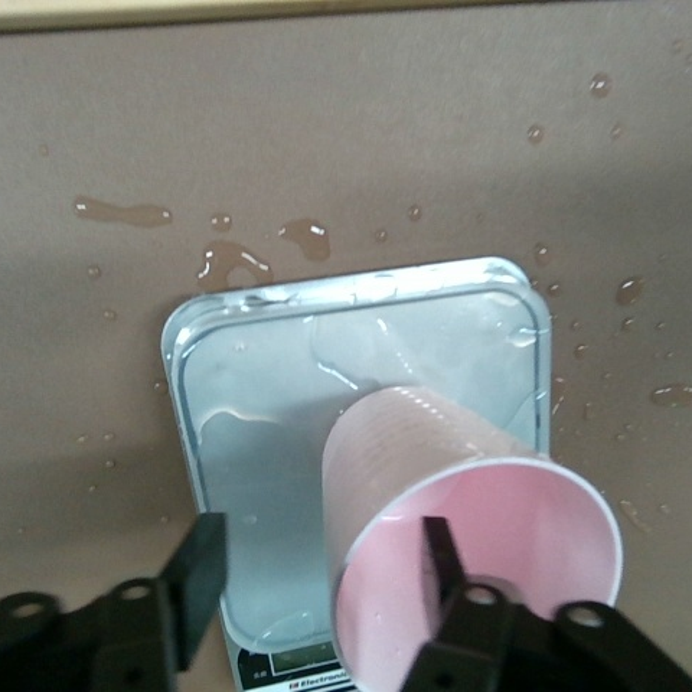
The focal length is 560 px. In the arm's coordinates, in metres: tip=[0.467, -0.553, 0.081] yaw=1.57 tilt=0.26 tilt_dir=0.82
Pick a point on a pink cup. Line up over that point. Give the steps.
Pink cup: pixel (469, 519)
Where the gripper would land: (322, 563)
Gap right in the picture ≈ 0.058 m
Gap up in the picture ≈ -0.011 m (measured parallel to the ground, though from here the point appears above the landing spot)
Picture right, in the arm's axes = (cos(yaw), sin(yaw)) = (cos(1.57), sin(1.57)) = (0.001, 1.000)
Picture up, in the arm's axes = (-sin(yaw), cos(yaw)) = (-1.000, 0.001)
Move = gap right * picture right + gap up * picture up = 0.058 * (0.001, 1.000) + (-0.011) * (-1.000, 0.001) = (0.011, 0.058) m
Target = tip + move = (0.467, -0.553) + (0.011, 0.058) = (0.478, -0.495) m
Length of the move = sqrt(0.011^2 + 0.058^2) = 0.059 m
Lined up to begin with (within 0.02 m)? 0.059 >= 0.02, so no
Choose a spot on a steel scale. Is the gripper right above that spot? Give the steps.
Steel scale: pixel (254, 433)
Where the gripper would land: (322, 563)
Gap right in the picture ≈ -0.018 m
Gap up in the picture ≈ 0.022 m
Picture right, in the arm's axes = (cos(yaw), sin(yaw)) = (cos(1.57), sin(1.57)) = (0.001, 1.000)
Picture up, in the arm's axes = (-sin(yaw), cos(yaw)) = (-1.000, 0.001)
Move = gap right * picture right + gap up * picture up = -0.018 * (0.001, 1.000) + 0.022 * (-1.000, 0.001) = (-0.022, -0.018) m
Target = tip + move = (0.467, -0.553) + (-0.022, -0.018) = (0.445, -0.571) m
Length of the move = sqrt((-0.022)^2 + (-0.018)^2) = 0.028 m
Lined up (within 0.02 m)? 0.028 >= 0.02, so no
